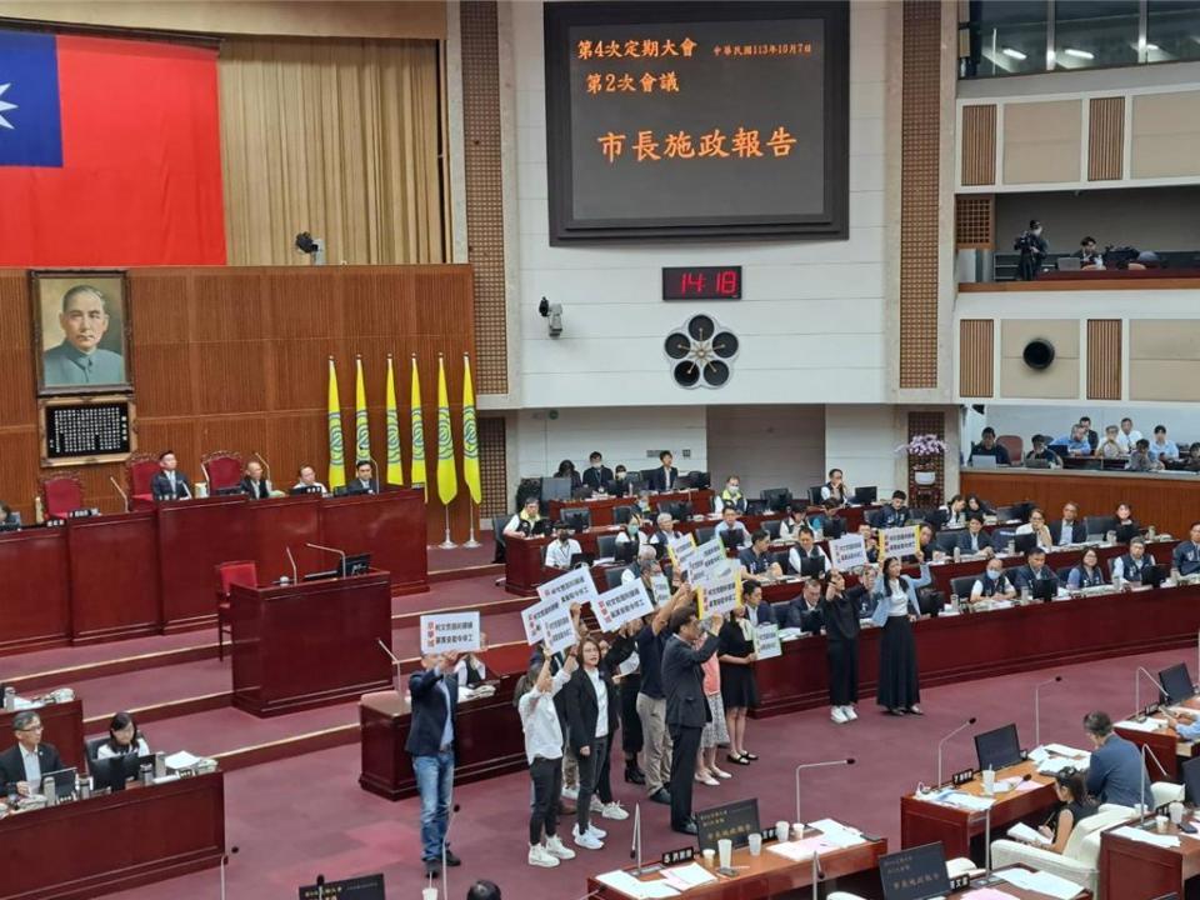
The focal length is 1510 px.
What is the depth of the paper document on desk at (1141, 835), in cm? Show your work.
Endpoints: (1114, 829), (1180, 845)
Real size ~ 37.5 cm
Size in the image = sqrt((1180 - 1114)**2 + (845 - 829)**2) = 68 px
Distance = focal length * real size / size in the image = 1510 * 37.5 / 68 = 832.7 cm
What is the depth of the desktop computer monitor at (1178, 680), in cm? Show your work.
Endpoints: (1170, 666), (1183, 702)
Real size ~ 29.3 cm
Size in the image = sqrt((1183 - 1170)**2 + (702 - 666)**2) = 38 px
Distance = focal length * real size / size in the image = 1510 * 29.3 / 38 = 1164.3 cm
